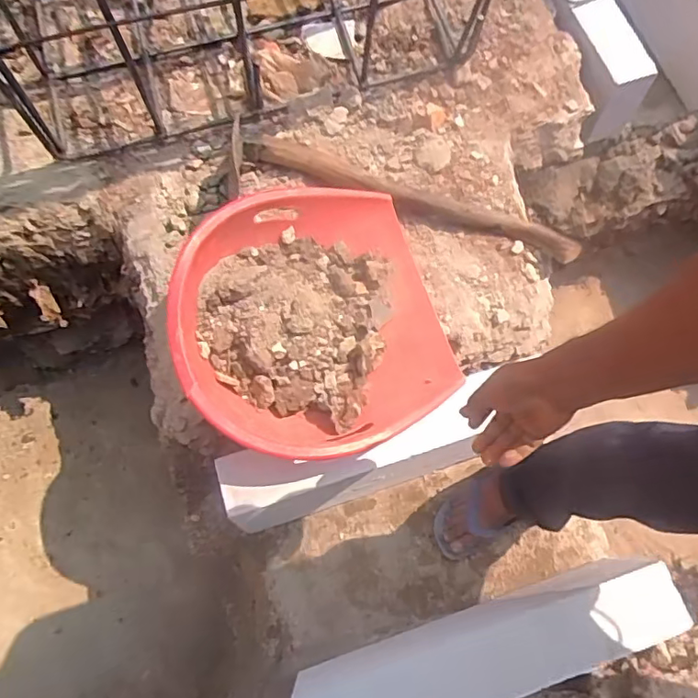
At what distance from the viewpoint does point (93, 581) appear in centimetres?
168.6

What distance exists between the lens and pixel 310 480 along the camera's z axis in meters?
0.899

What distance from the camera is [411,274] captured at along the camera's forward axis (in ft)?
3.267

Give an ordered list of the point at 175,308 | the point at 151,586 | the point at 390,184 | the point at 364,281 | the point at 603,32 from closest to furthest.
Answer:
the point at 175,308 < the point at 364,281 < the point at 390,184 < the point at 603,32 < the point at 151,586

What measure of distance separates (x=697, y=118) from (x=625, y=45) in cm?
38.3

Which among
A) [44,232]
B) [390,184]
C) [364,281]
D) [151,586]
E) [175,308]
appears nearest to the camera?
[175,308]

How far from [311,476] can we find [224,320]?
0.948 ft

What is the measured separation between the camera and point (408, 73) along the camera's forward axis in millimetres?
1245

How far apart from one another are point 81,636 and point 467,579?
4.077 ft

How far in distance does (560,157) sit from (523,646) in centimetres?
102.6

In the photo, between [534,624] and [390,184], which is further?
[390,184]

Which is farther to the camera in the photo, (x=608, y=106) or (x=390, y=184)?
(x=608, y=106)

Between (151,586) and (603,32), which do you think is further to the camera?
(151,586)

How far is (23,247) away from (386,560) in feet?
3.304

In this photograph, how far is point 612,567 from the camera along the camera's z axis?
0.990 m

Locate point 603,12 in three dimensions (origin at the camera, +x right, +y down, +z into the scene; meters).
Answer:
(0.620, -0.818, 1.349)

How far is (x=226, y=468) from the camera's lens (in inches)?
36.24

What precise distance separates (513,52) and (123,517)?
169.7 centimetres

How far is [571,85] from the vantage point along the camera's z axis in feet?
4.129

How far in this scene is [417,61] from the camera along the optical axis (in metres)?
1.257

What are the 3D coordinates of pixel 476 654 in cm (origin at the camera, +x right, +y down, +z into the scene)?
(19.1, 45.9, 83.4)

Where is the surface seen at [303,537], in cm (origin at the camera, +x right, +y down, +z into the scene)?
(-8.9, 37.1, 109.1)

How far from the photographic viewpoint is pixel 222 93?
1227 mm
